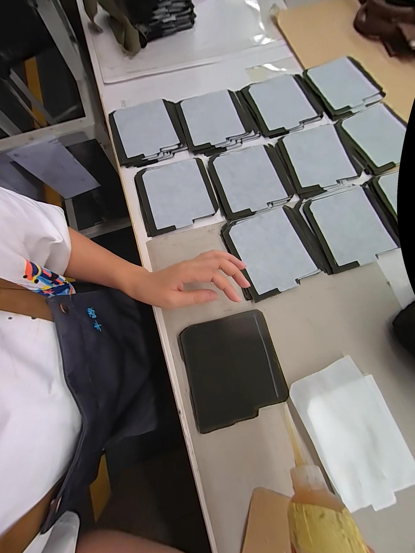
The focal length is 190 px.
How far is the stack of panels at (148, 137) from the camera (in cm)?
37.9
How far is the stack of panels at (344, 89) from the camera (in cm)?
40.6
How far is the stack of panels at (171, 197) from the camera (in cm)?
34.8
